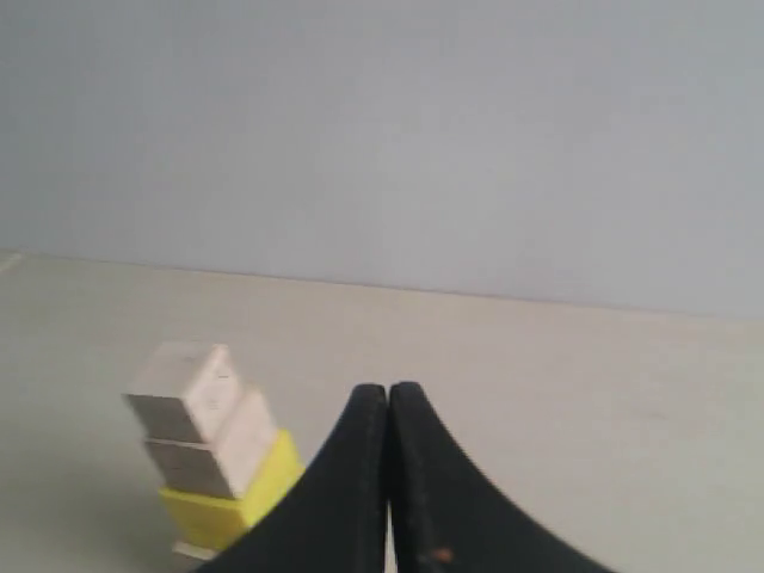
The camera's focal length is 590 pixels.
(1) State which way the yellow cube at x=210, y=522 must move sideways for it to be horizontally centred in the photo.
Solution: right
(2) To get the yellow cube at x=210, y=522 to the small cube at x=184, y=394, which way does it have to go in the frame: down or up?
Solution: up
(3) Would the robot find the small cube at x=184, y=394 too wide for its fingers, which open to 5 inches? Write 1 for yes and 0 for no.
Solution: 0
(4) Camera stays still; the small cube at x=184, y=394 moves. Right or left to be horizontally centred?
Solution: right
